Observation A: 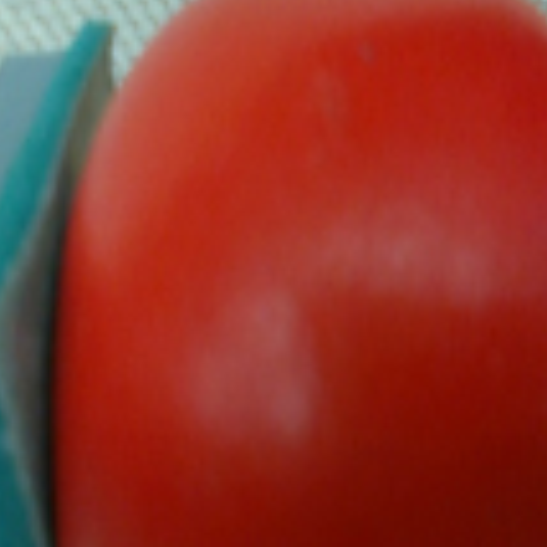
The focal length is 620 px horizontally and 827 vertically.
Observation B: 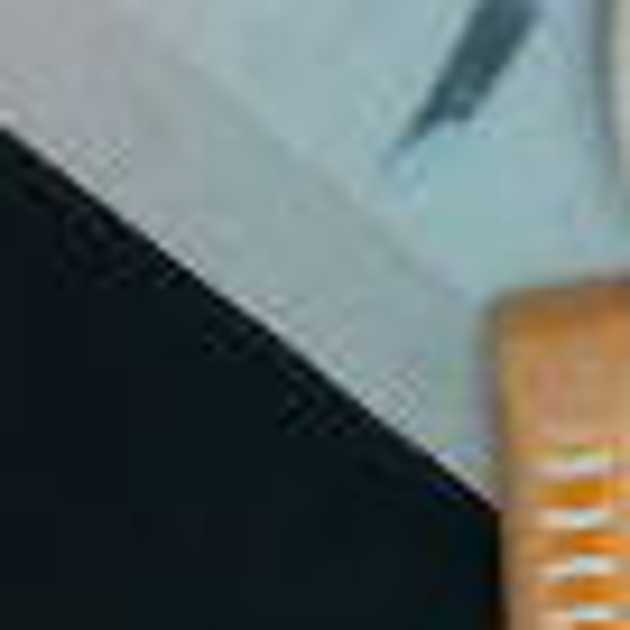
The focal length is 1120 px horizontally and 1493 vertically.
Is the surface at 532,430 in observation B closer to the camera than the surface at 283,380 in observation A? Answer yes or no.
No.
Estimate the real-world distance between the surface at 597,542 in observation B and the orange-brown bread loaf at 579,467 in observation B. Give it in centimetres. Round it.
About 2 cm.
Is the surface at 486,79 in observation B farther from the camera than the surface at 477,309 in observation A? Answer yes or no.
Yes.
